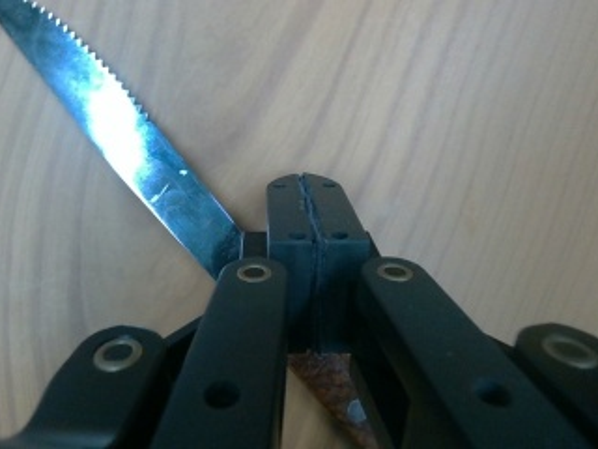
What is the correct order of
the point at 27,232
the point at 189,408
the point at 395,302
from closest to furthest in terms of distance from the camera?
the point at 189,408
the point at 395,302
the point at 27,232

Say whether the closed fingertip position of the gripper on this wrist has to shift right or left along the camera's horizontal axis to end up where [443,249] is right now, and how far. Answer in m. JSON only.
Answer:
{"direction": "right", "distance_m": 0.038}

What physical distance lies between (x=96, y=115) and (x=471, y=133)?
0.333ft

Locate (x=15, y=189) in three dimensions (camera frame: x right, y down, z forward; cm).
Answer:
(-7.5, -0.9, 10.3)

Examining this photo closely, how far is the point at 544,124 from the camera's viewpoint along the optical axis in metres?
0.117

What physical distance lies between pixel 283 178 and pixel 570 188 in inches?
3.21

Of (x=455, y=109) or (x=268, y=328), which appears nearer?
(x=268, y=328)

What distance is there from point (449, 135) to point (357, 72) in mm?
31

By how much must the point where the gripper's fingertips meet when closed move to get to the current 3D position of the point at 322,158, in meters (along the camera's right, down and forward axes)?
(0.004, -0.020, -0.001)

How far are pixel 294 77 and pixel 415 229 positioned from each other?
0.053m

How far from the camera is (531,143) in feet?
0.383

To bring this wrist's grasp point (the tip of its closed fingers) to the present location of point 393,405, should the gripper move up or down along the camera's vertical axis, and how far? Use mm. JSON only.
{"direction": "down", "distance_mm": 29}

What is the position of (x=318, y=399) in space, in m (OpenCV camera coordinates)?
(0.005, 0.044, 0.103)

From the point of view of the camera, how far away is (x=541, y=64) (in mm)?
116

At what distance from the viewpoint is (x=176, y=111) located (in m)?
0.106

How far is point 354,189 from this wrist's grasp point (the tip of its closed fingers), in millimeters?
17

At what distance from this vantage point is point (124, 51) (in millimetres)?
103

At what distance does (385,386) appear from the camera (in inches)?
2.90

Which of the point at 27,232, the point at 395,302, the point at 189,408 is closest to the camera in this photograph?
the point at 189,408

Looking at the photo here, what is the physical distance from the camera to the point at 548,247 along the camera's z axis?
0.119m

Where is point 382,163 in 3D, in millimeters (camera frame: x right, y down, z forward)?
(22, -17, 113)

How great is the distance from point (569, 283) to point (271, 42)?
0.108 meters

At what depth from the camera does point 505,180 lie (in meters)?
0.117

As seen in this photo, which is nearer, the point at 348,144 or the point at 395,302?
the point at 395,302

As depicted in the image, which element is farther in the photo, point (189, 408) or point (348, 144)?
point (348, 144)

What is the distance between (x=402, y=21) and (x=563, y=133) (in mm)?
55

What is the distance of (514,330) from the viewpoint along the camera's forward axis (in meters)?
0.120
